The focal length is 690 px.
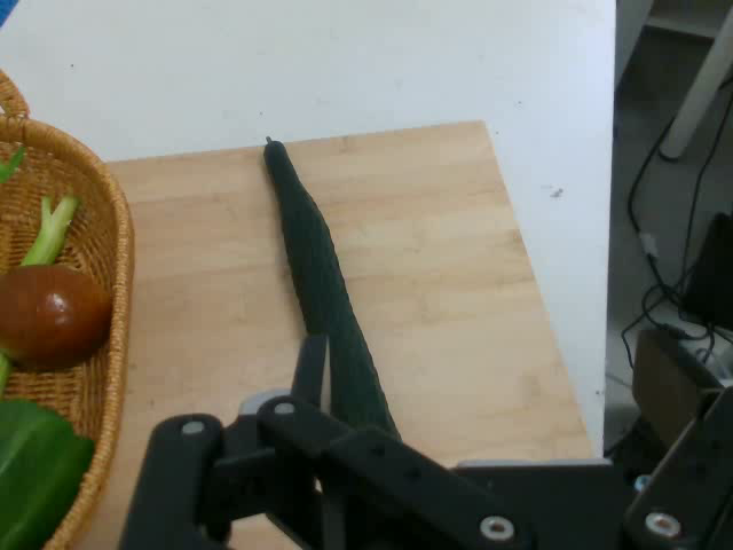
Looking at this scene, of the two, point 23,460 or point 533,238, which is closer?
point 23,460

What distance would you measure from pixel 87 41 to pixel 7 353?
1.105ft

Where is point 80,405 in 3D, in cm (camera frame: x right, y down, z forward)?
(-18.9, 8.7, 46.2)

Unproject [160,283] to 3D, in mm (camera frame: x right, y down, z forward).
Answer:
(-152, 7, 511)

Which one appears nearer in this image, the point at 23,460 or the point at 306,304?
the point at 23,460

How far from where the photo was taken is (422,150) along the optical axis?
23.27 inches

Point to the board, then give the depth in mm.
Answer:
(447, 287), 519 mm

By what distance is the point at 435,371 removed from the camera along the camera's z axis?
481 millimetres

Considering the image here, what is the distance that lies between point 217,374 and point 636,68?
1.828 metres

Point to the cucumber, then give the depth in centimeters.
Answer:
(326,287), 48.6 centimeters

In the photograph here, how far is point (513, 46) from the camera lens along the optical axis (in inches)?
26.51

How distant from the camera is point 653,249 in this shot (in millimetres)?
1629

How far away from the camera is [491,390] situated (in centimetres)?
47.5

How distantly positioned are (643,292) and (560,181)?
108.8cm

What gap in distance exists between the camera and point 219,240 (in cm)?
53.5

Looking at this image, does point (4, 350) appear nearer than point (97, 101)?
Yes

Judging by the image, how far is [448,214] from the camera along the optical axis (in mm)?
555

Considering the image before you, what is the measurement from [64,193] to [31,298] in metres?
0.106

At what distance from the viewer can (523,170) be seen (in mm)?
589
